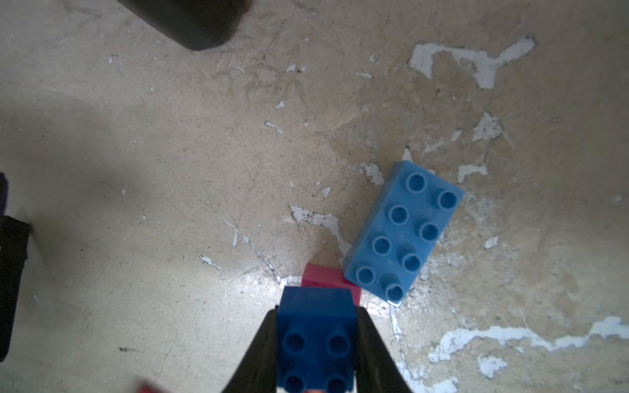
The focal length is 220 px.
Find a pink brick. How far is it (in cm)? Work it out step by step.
Pixel: (319, 276)
Edges: (304, 271), (360, 291)
Size in the image = √((360 - 304)² + (291 - 271)²) = 59 px
Actual size ≈ 3.1 cm
Distance from the camera = focal length · actual size / size in the image = 220 · 3.1 / 59 = 11.6 cm
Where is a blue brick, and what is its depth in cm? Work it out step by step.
Pixel: (418, 201)
Edges: (368, 291), (432, 174)
Size in the image = √((432 - 368)² + (291 - 174)²) = 133 px
Actual size ≈ 6.3 cm
Distance from the camera = focal length · actual size / size in the image = 220 · 6.3 / 133 = 10.4 cm
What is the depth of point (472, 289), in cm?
12.7
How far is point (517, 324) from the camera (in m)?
0.126
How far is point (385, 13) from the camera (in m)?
0.119
